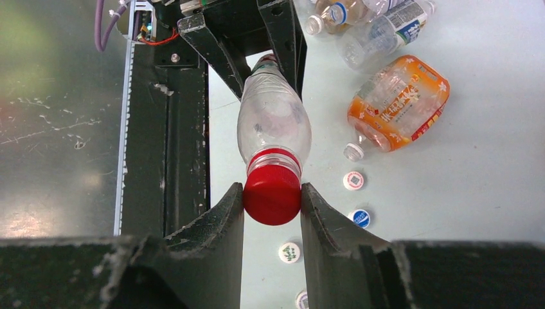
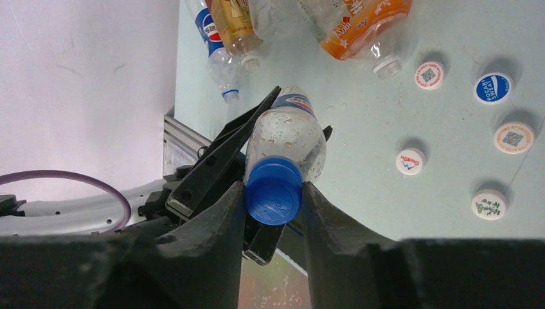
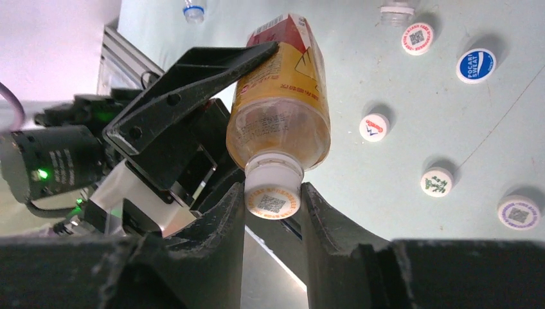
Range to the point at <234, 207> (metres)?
roughly 0.108 meters
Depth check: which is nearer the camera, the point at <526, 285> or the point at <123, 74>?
the point at <526, 285>
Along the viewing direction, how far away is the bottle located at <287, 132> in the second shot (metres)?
roughly 0.172 meters
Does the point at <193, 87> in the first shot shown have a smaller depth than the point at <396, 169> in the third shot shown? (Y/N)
N
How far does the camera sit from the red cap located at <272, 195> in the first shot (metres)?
roughly 0.132 meters
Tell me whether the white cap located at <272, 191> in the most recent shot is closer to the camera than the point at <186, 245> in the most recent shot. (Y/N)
N
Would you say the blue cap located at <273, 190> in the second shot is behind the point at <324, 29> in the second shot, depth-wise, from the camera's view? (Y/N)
N
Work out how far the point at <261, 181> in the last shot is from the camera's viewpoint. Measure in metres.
roughly 0.132 meters
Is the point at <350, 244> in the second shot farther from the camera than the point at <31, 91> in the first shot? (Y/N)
N
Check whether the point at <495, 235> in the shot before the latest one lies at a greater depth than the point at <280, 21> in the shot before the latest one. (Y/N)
N
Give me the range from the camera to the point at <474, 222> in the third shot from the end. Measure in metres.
roughly 0.440 meters
